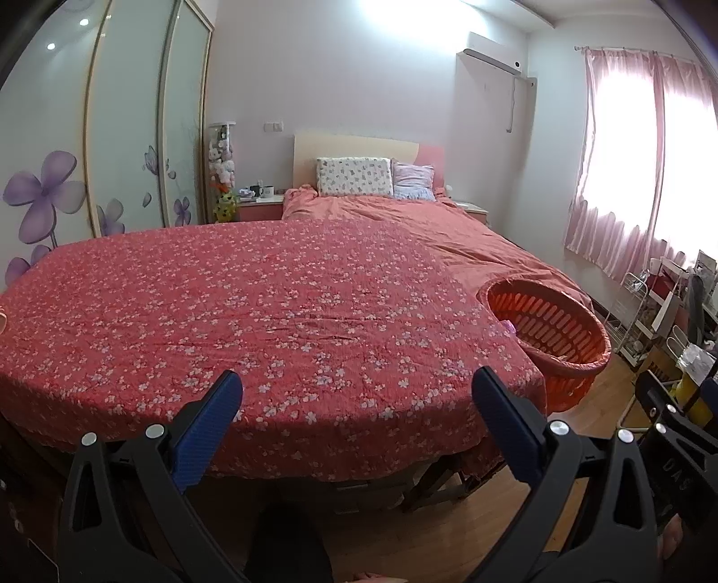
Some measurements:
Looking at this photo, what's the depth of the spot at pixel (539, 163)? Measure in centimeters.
The estimated depth of the spot at pixel (539, 163) from the camera is 243.2 cm.
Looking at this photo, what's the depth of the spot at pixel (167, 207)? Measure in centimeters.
The estimated depth of the spot at pixel (167, 207) from the camera is 151.7 cm.
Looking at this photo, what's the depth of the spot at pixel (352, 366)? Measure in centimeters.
The estimated depth of the spot at pixel (352, 366) from the camera is 26.9 cm.
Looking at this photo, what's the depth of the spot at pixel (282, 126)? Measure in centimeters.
The estimated depth of the spot at pixel (282, 126) from the camera is 214.9 cm.
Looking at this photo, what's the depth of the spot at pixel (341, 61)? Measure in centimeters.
The estimated depth of the spot at pixel (341, 61) from the camera is 191.8 cm.
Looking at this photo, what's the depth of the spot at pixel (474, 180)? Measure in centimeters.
The estimated depth of the spot at pixel (474, 180) from the camera is 279.0 cm.
